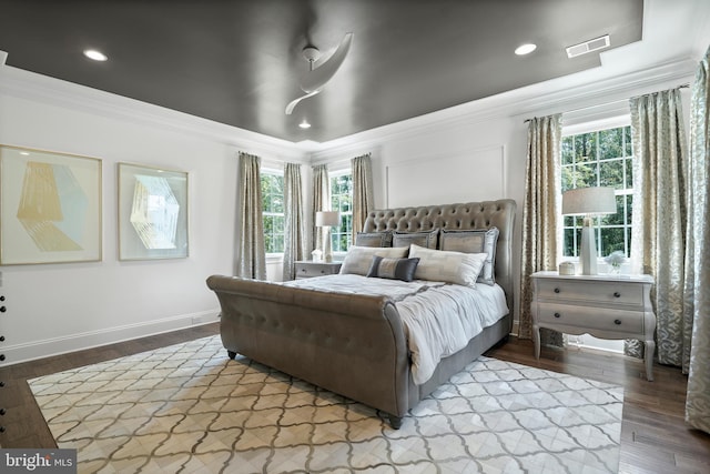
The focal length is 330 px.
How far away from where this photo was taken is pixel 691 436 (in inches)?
74.9

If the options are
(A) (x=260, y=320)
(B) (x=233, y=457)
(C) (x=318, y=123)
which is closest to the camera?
(B) (x=233, y=457)

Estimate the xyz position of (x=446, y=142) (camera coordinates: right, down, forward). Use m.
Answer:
(1.24, -1.28, 4.48)

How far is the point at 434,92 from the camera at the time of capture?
355 cm

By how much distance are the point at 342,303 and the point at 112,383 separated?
7.15ft

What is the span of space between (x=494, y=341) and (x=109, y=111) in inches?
191

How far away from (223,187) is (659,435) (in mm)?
5131

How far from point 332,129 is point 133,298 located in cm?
336

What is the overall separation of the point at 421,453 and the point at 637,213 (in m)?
3.01

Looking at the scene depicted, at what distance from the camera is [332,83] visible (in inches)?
131

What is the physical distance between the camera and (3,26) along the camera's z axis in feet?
7.63

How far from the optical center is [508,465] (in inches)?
66.2

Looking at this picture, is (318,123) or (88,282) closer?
(88,282)

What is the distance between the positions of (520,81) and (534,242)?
5.48 ft

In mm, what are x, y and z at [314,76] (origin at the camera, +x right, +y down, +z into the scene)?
(-296, -1176, 2422)

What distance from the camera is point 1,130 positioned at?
10.3 ft

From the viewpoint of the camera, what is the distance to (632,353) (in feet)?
10.2

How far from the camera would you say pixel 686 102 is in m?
2.98

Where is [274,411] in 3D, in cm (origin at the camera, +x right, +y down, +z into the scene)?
(-55, 118, 225)

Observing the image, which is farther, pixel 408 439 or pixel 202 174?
pixel 202 174

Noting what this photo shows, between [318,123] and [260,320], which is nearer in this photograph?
[260,320]

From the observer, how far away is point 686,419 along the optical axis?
1.99 metres

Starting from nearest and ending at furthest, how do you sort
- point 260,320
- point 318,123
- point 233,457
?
point 233,457
point 260,320
point 318,123
